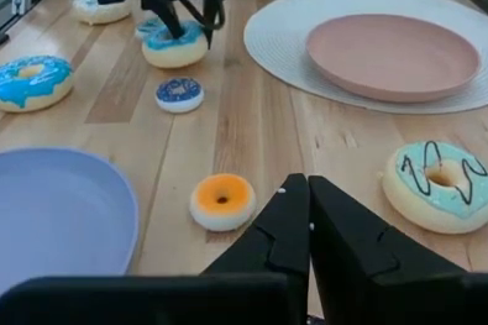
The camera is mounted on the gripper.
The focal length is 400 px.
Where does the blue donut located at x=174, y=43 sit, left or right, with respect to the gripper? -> left
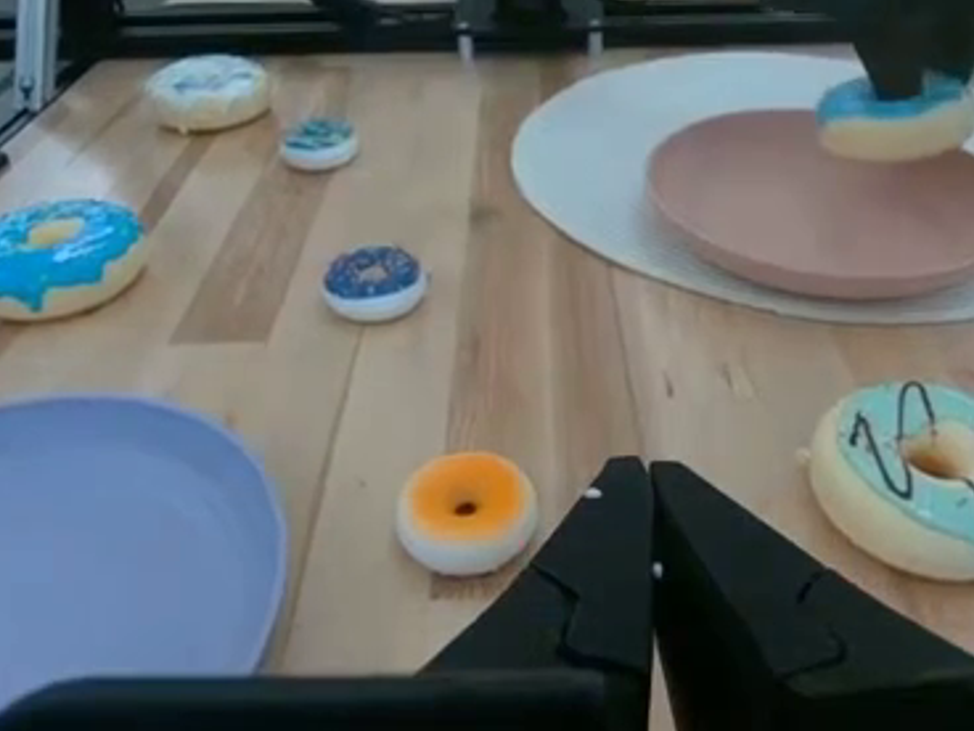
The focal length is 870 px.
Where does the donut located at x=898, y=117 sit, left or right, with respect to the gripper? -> right
